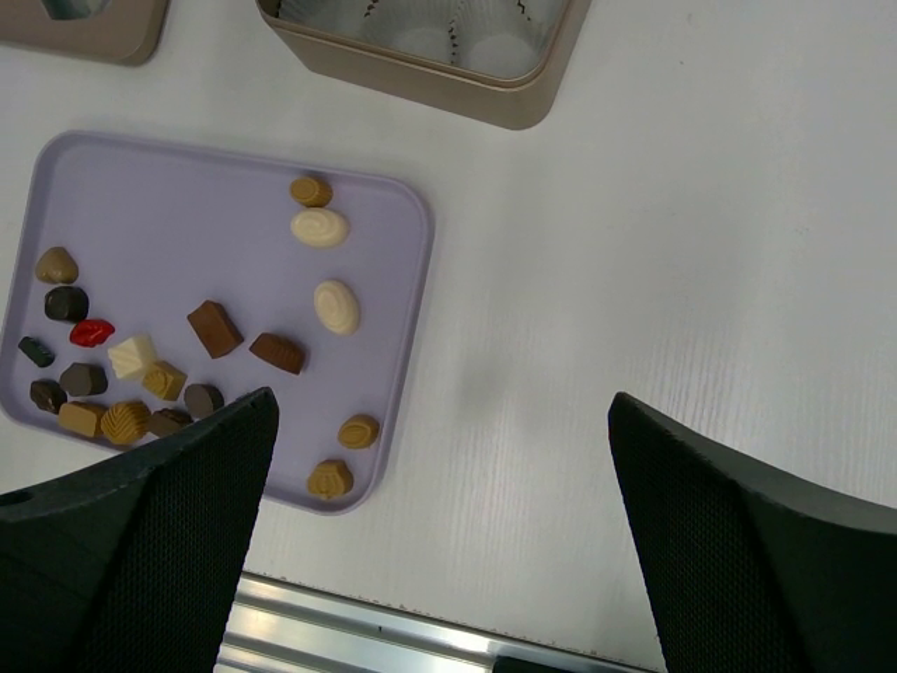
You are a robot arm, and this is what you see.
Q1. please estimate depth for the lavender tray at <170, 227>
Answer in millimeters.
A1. 391

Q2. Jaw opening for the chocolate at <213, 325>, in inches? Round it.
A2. 1

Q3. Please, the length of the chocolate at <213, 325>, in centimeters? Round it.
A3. 4

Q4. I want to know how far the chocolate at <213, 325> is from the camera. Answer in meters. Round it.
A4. 0.36

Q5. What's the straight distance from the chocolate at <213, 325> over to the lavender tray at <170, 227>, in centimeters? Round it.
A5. 9

